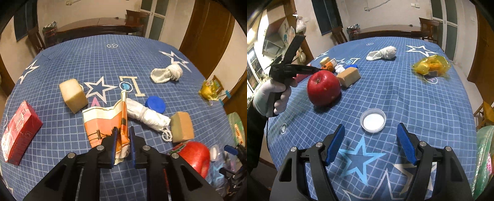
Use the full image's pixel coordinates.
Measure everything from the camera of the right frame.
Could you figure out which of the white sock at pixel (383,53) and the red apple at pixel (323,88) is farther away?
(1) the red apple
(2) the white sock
(2) the white sock
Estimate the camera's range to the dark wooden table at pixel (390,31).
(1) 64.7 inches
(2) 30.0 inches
(2) 30.0 inches
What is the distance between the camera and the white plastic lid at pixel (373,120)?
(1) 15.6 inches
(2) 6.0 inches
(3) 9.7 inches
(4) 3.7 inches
(2) 6.0 inches
